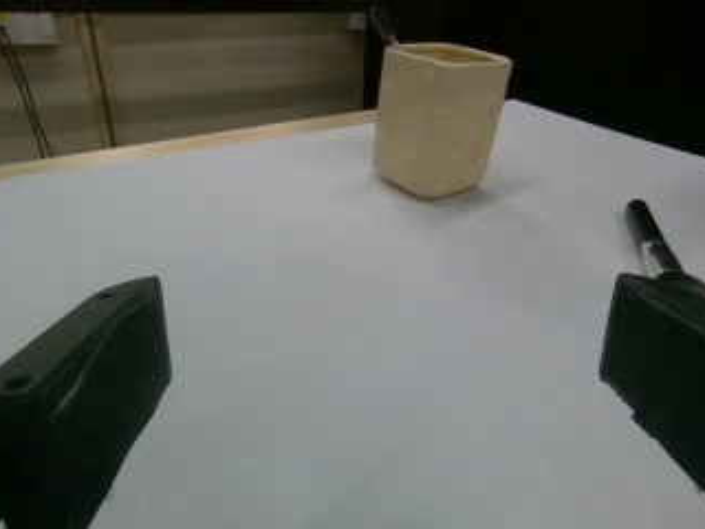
The real width of the cream square cup is roughly 9.6 centimeters.
From the viewpoint of this photo, the cream square cup is 34.2 centimeters away.
